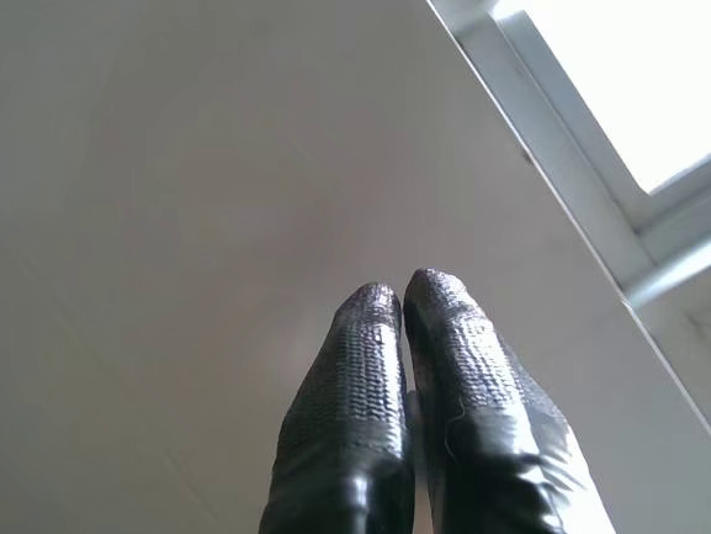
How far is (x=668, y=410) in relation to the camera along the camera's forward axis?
0.213 m

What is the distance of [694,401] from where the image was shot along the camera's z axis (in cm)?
21.8

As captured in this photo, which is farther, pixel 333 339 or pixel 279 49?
pixel 279 49

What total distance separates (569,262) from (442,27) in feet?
0.366

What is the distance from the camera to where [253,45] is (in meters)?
0.219

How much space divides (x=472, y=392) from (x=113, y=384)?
250 mm

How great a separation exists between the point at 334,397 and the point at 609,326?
0.610 feet

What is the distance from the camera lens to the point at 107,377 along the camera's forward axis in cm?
26.4

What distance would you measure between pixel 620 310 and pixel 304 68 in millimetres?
171

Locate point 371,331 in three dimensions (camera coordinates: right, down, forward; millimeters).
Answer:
(2, 9, 74)

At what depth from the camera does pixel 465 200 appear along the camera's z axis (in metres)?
0.214

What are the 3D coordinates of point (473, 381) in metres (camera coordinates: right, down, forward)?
(0.015, 0.015, 0.064)

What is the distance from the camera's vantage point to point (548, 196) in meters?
0.208

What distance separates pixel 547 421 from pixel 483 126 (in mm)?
169

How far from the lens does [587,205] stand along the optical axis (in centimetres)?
28.8

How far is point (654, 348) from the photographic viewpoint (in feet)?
0.699

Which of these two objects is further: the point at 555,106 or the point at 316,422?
the point at 555,106

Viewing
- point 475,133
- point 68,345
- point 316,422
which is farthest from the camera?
point 68,345

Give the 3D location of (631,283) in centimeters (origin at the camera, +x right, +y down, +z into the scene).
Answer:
(16.2, 0.9, 29.2)

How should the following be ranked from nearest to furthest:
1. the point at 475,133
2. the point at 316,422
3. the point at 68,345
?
the point at 316,422, the point at 475,133, the point at 68,345

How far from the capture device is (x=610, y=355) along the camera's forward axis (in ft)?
0.701

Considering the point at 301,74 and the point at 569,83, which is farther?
the point at 569,83

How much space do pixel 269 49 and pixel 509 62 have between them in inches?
5.61
